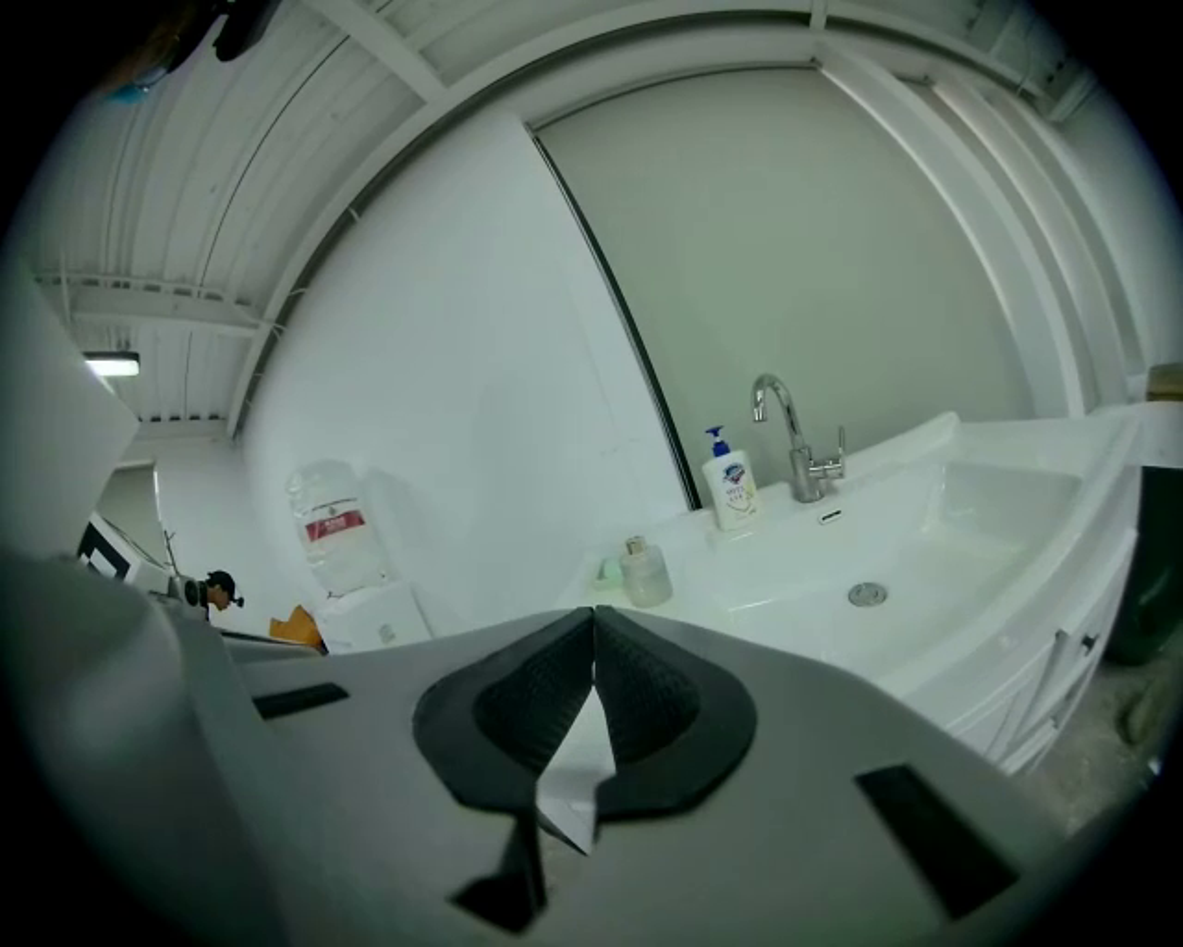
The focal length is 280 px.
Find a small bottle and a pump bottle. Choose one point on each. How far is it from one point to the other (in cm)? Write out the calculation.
Small bottle: at (644, 574), depth ~ 37.6 cm
Pump bottle: at (731, 481), depth ~ 48.8 cm
Offset in the image plane ~ 22.3 cm
Depth offset = 48.8 - 37.6 = 11.2 cm
Straight-line distance = sqrt(offset in the image plane**2 + depth offset**2) = sqrt(22.3**2 + 11.2**2) = 25.0 cm
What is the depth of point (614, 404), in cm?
62.3
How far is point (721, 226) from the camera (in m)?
0.63
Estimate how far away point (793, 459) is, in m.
0.48
